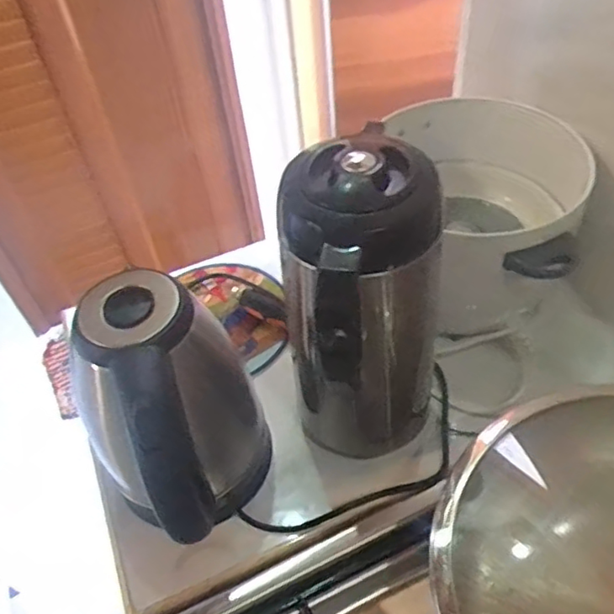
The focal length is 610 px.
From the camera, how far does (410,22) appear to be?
152.7cm

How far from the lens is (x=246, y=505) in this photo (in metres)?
0.586

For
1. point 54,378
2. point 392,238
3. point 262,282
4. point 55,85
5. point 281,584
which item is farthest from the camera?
point 54,378

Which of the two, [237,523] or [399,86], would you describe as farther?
[399,86]

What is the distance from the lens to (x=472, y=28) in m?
0.734

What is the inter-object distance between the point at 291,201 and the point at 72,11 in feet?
3.575

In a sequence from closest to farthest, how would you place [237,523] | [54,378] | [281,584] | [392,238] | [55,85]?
[392,238] < [281,584] < [237,523] < [55,85] < [54,378]

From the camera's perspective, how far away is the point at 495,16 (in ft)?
2.321

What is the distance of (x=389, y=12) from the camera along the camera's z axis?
1.501 m

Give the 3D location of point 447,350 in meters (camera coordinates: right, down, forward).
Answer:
(0.151, 0.047, 0.656)

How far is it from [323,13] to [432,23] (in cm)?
28.3

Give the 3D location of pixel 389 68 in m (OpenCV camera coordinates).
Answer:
(0.219, -0.630, 1.609)

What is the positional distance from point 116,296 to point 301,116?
1.290m

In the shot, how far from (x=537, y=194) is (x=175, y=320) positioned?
1.552 feet

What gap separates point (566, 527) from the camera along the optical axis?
559 millimetres

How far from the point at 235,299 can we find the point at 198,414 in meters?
0.271

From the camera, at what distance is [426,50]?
61.89 inches

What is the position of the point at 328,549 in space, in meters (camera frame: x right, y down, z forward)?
(0.019, 0.212, 0.531)

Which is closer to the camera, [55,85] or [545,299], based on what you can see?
[545,299]

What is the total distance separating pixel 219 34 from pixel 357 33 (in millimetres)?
345

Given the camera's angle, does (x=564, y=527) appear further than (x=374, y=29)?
No

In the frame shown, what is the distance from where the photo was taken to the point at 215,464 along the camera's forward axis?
53.2 cm

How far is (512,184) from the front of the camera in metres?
0.718
